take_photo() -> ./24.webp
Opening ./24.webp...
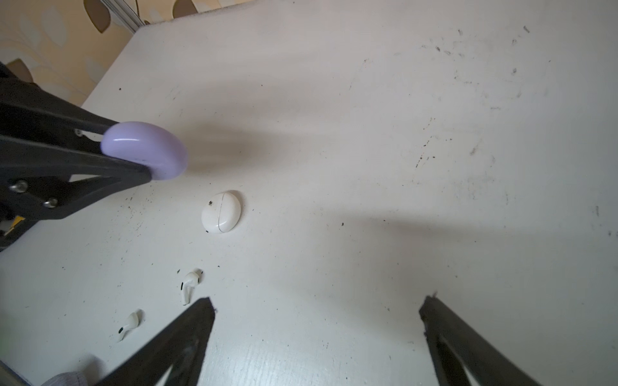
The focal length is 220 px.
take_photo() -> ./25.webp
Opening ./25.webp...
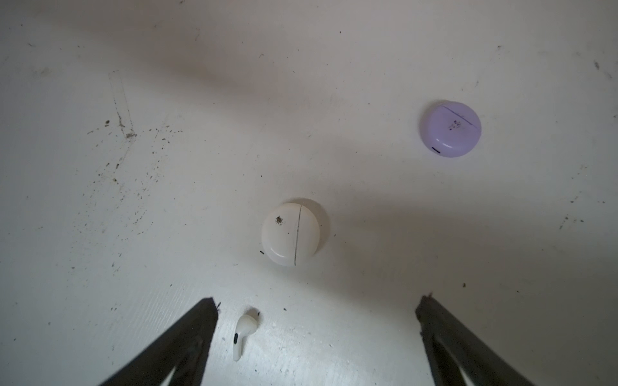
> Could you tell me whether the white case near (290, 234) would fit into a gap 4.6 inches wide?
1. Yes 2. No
1
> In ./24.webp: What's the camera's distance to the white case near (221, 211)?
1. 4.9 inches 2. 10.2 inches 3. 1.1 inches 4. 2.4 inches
2
